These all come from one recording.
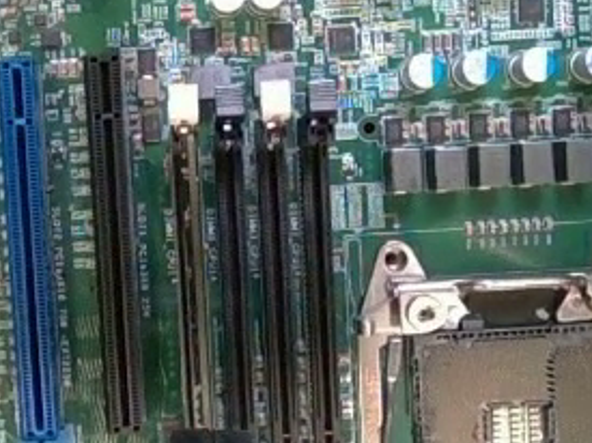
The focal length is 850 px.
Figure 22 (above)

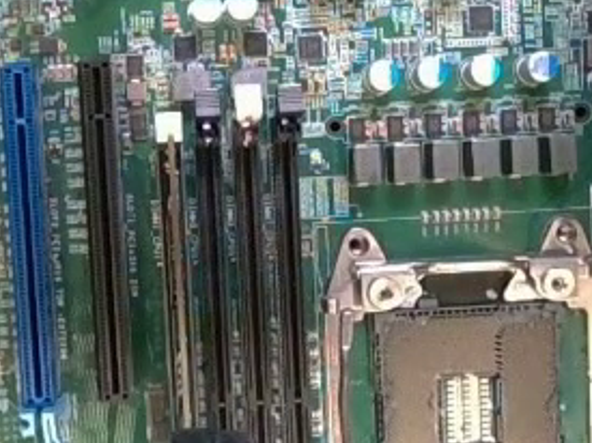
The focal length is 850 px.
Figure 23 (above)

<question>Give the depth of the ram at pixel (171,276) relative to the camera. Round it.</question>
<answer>Close to 0.23 m.</answer>
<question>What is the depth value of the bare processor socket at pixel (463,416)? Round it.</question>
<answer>Maybe 0.24 m.</answer>
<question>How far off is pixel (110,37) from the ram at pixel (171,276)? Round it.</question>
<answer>Roughly 0.07 m.</answer>
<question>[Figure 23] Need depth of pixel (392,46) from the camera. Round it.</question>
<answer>Somewhere near 0.24 m.</answer>
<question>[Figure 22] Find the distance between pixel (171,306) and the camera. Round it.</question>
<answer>That's 0.21 m.</answer>
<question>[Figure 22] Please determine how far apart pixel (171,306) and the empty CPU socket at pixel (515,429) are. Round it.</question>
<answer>The distance is about 0.09 m.</answer>
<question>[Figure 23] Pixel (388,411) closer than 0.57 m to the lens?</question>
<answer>Yes</answer>
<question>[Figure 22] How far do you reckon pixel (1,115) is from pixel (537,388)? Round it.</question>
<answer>My estimate is 0.15 m.</answer>
